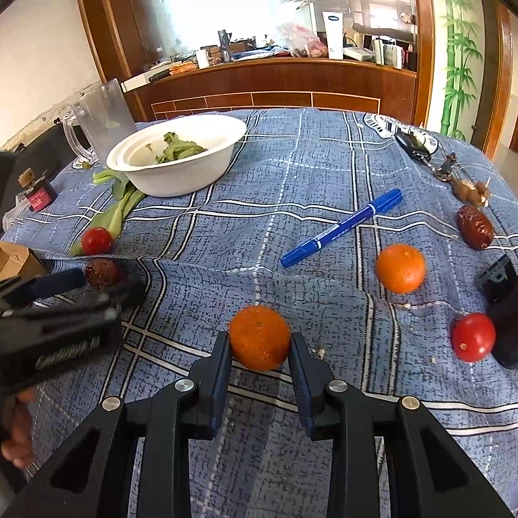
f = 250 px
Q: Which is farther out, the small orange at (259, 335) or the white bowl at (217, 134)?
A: white bowl
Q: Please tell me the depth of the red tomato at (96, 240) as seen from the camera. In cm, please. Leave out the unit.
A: 18.8
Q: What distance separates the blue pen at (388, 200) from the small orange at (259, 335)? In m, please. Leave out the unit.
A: 0.166
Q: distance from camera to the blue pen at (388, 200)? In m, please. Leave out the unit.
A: 0.186
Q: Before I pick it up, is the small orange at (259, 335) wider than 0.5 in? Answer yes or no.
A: yes
